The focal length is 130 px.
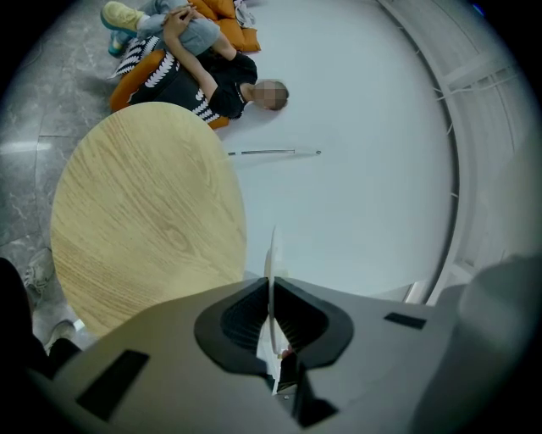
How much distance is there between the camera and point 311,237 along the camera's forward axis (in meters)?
0.870

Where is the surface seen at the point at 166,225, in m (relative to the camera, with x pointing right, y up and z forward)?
(-0.171, -0.013, 0.174)

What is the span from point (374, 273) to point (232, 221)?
1.204m

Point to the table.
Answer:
(144, 221)

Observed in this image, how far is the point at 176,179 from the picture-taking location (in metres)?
0.199

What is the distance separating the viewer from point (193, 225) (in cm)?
24.3

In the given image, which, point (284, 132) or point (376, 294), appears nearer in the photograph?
point (284, 132)

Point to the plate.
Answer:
(271, 263)

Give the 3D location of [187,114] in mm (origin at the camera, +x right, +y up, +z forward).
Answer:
(-182, 223, 204)

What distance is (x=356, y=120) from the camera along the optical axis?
0.644 metres

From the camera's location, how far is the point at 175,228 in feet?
0.635

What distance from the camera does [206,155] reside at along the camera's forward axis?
11.49 inches

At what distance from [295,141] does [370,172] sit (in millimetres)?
547

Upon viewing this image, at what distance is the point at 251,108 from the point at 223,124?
0.742 ft

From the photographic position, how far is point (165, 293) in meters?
0.146

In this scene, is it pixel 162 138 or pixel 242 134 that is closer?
pixel 162 138

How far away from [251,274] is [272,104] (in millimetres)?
1233

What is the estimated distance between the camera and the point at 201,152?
27.4 centimetres

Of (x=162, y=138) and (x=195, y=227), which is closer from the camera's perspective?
(x=162, y=138)
